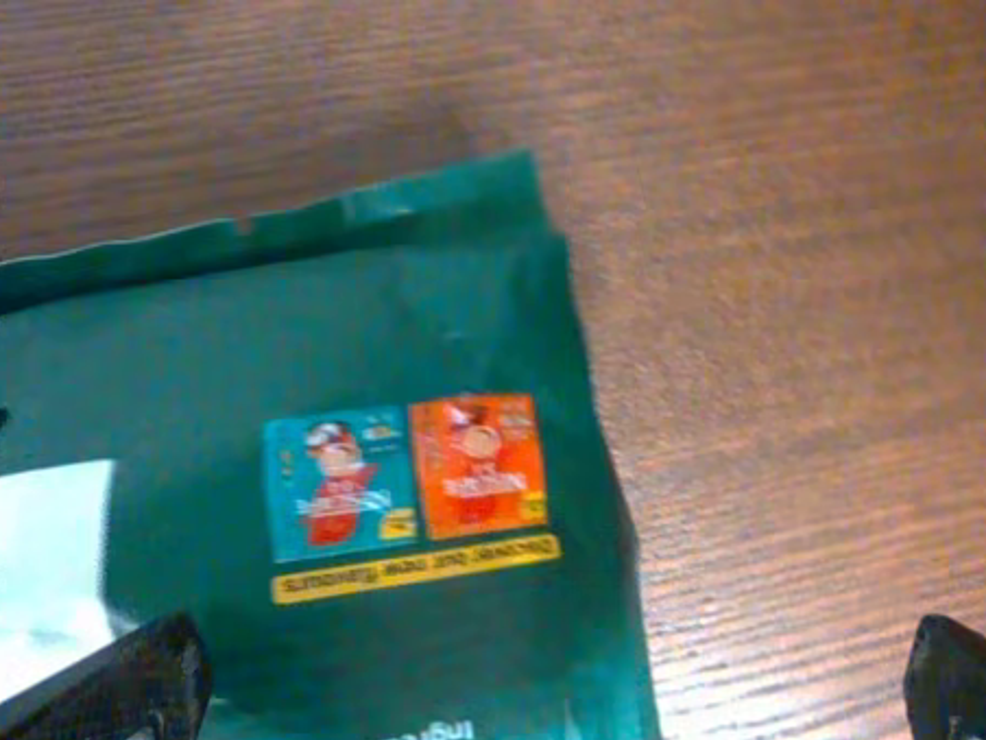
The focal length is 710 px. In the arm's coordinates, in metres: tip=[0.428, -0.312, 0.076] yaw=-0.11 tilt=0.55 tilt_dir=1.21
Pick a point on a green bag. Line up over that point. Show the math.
Green bag: at (219, 359)
Where the gripper would land: (539, 621)
Offset right in the picture ≈ -0.053 m
Offset up in the picture ≈ 0.042 m
Picture right, in the arm's axes = (cos(yaw), sin(yaw)) = (cos(-0.11), sin(-0.11)) = (0.994, -0.110)
Picture up, in the arm's axes = (-sin(yaw), cos(yaw)) = (0.110, 0.994)
Move = offset right × picture right + offset up × picture up = -0.053 × (0.994, -0.110) + 0.042 × (0.110, 0.994) = (-0.048, 0.048) m
New position = tip + move = (0.428, -0.312) + (-0.048, 0.048) = (0.380, -0.264) m
Length of the move = √((-0.048)² + 0.048²) = 0.068 m
Lined up before moving (within 0.02 m)? 0.068 ≥ 0.02, so no
